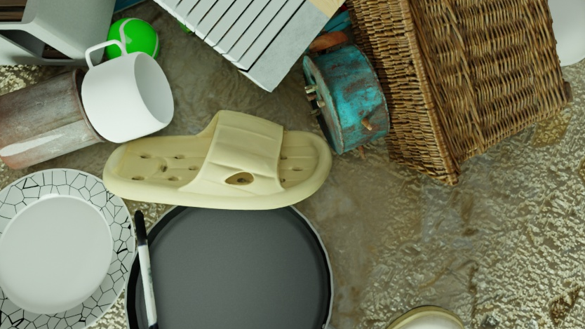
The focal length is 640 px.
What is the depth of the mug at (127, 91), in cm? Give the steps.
Edges: (119, 41), (119, 143)
True size parallel to the image plane ≈ 11.6 cm
Size in the image = 143 - 41 = 102 px
Depth = focal length × true size / size in the image = 640 × 11.6 / 102 = 72.8 cm
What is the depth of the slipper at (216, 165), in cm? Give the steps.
Edges: (106, 161), (331, 161)
True size parallel to the image plane ≈ 25.1 cm
Size in the image = 331 - 106 = 225 px
Depth = focal length × true size / size in the image = 640 × 25.1 / 225 = 71.4 cm
